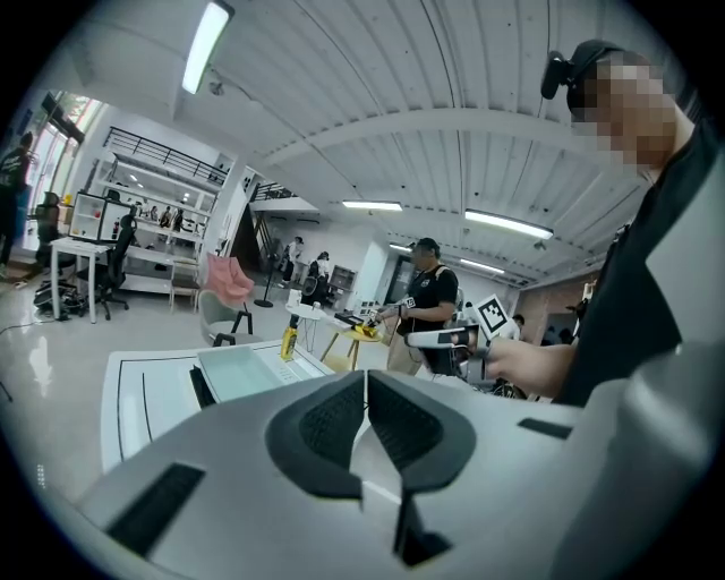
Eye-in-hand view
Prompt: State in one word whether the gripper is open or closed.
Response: Closed

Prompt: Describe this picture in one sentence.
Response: A fisheye view over a gripper shows a bright workshop-like room with a white table, desks, chairs and shelves, and people in dark shirts, one of them standing close by on the right with a handheld device.

Prompt: Find the depth of the point at column 245, row 370.
Response: Around 0.39 metres.

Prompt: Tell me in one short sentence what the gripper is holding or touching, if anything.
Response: The gripper doesn't appear to be holding any object.

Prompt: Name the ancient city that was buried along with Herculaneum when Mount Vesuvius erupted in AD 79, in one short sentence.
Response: The city was Pompeii.

